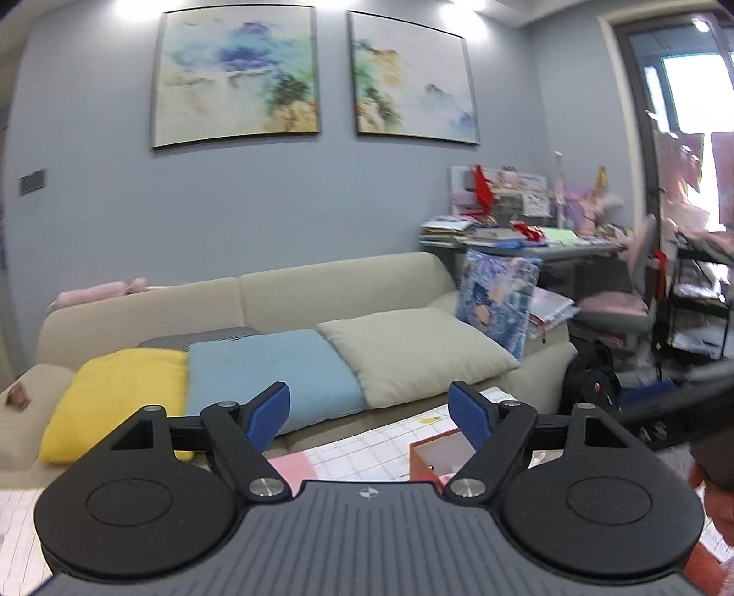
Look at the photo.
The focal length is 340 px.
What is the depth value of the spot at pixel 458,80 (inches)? around 65.6 inches
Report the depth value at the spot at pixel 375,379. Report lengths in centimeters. around 76.5 centimeters
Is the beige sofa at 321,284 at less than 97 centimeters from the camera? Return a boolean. false
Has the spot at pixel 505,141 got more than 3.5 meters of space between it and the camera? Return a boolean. false
